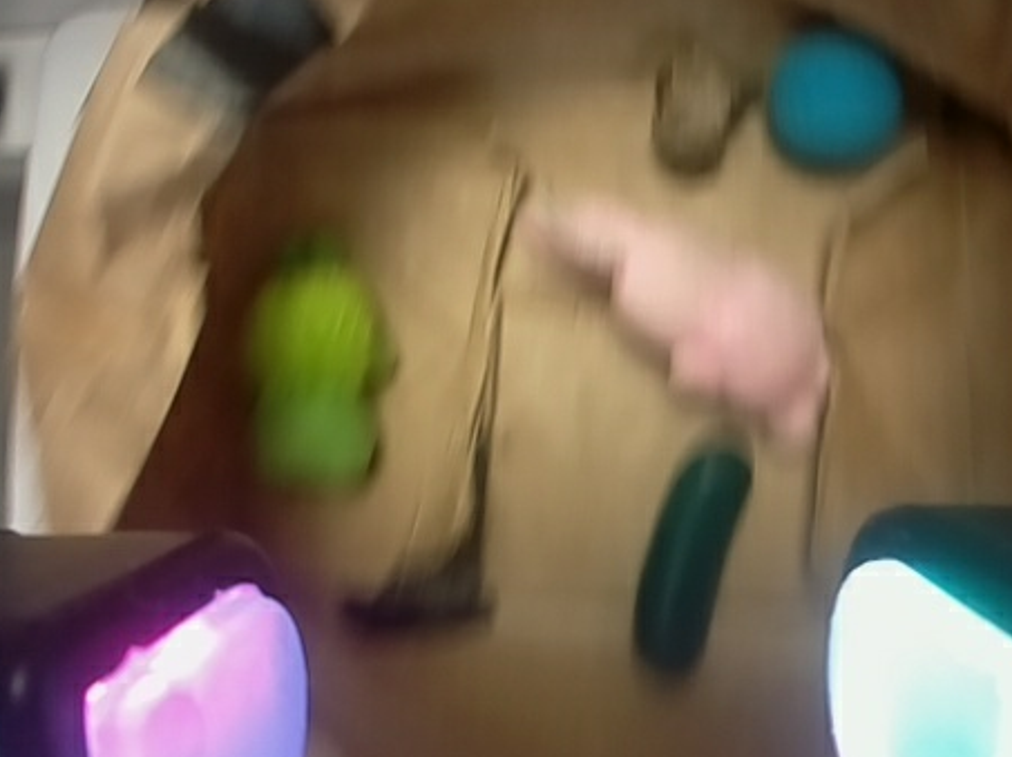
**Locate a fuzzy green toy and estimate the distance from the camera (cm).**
<313, 371>, 21.7 centimetres

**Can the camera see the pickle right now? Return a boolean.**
True

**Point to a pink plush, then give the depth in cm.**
<698, 320>, 20.4 centimetres

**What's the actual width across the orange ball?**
No orange ball visible

